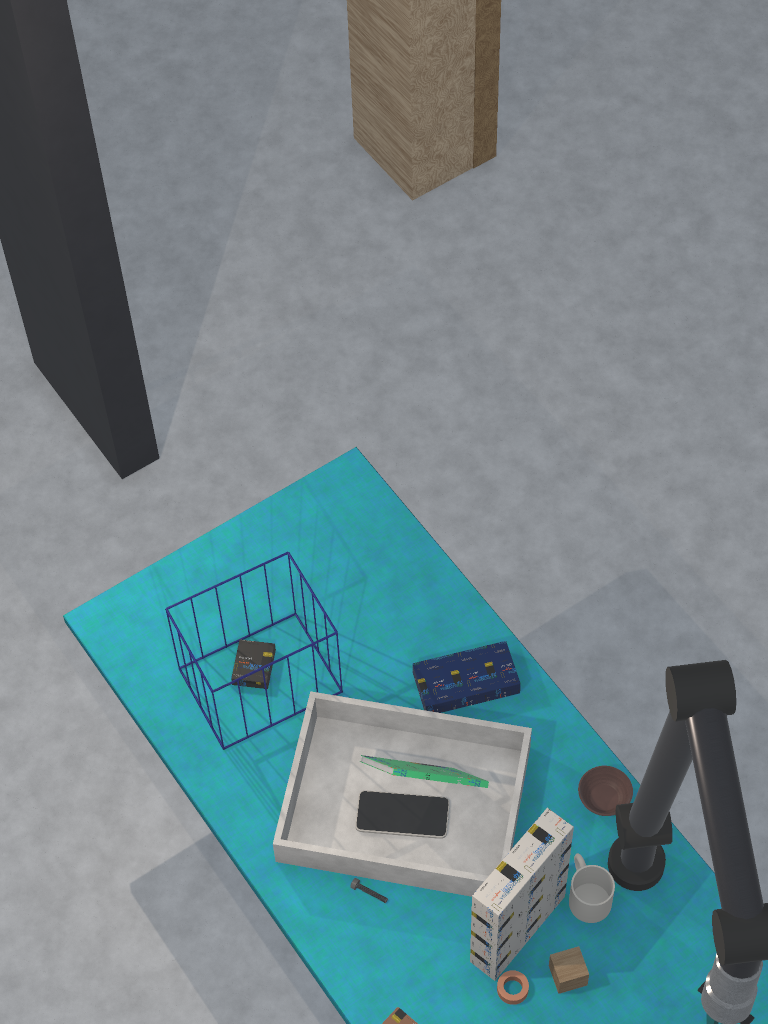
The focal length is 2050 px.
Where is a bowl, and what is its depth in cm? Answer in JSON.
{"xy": [604, 790], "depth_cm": 362.5}
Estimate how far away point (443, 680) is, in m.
3.71
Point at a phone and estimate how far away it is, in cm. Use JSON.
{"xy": [402, 814], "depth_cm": 360.1}
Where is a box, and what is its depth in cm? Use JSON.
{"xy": [252, 660], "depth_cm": 376.1}
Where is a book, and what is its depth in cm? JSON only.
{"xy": [424, 771], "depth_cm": 349.5}
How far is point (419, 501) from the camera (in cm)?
479.2
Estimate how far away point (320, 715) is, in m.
3.71
